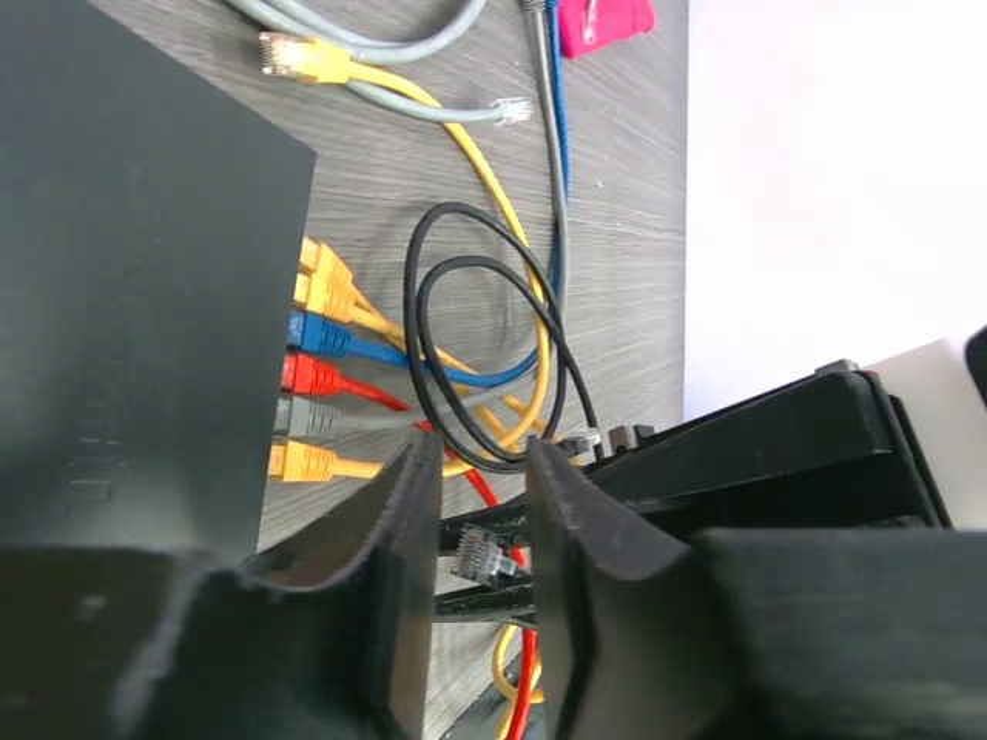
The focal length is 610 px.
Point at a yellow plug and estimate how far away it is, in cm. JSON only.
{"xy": [296, 57], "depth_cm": 18.9}
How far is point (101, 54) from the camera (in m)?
0.14
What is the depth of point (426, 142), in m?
0.29
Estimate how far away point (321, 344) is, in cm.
20.8
